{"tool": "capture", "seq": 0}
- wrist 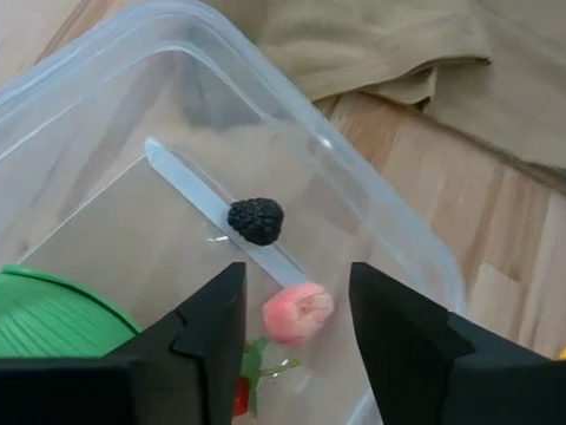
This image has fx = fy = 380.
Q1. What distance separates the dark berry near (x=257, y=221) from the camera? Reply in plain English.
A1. Approximately 18 cm.

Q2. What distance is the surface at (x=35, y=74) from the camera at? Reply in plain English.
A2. 18 cm or so.

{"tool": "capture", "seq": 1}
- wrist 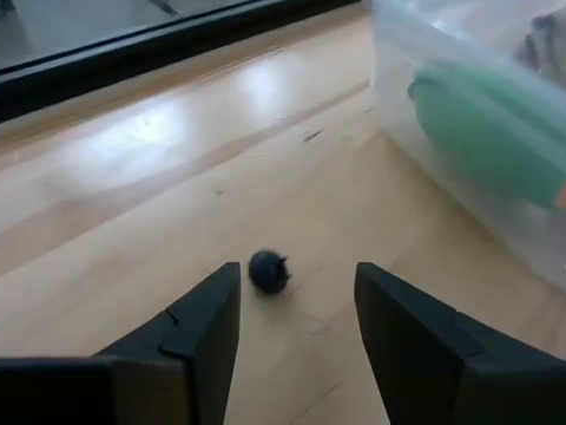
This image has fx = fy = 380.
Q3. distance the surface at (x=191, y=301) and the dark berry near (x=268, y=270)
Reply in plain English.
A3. That's roughly 6 cm.

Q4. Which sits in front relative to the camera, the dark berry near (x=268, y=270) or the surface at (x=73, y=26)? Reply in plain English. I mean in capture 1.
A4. The dark berry near (x=268, y=270) is nearer the lens.

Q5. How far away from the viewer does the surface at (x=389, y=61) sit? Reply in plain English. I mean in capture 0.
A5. It's 25 cm away.

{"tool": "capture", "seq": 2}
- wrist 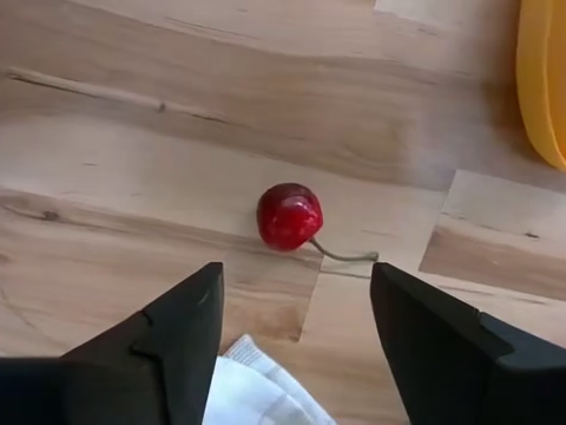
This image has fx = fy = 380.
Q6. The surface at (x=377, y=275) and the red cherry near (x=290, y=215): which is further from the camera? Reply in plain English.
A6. My answer is the red cherry near (x=290, y=215).

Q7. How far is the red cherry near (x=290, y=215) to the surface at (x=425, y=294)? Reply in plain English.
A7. Around 6 cm, point to point.

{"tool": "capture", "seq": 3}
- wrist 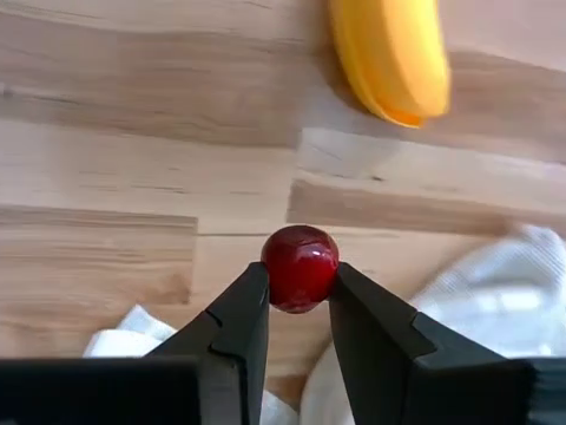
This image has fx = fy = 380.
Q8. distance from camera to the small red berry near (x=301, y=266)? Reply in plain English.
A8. It's 10 cm away.

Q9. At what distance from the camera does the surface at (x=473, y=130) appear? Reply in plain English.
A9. Depth: 19 cm.

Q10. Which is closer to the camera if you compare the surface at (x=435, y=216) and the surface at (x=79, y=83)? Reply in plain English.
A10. The surface at (x=79, y=83) is in front.

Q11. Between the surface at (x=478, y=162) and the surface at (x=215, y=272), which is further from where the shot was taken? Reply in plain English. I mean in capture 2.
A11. Looks like the surface at (x=478, y=162).

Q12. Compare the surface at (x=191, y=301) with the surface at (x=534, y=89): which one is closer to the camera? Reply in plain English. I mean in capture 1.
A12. Pretty sure it's the surface at (x=191, y=301).

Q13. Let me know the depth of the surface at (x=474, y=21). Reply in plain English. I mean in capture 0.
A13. That's 28 cm.

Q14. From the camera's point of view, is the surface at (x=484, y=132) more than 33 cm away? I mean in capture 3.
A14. No.

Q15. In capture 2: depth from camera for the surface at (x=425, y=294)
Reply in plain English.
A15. Looks like 8 cm.

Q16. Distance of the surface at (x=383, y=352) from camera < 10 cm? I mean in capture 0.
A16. Yes.

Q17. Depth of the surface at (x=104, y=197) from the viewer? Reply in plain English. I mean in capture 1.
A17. Roughly 17 cm from the viewpoint.

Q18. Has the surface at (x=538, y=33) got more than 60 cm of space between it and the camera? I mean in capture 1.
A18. No.

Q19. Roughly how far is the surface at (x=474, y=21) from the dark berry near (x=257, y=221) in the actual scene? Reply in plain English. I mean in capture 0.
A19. Close to 22 cm.

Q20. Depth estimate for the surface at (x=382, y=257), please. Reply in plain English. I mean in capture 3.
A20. 20 cm from the camera.

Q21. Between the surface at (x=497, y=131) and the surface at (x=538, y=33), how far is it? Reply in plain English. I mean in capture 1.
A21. The distance is about 22 cm.

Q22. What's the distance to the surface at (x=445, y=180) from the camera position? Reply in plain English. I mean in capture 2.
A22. It's 15 cm away.

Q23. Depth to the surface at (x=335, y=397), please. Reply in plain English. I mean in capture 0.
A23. Looks like 20 cm.

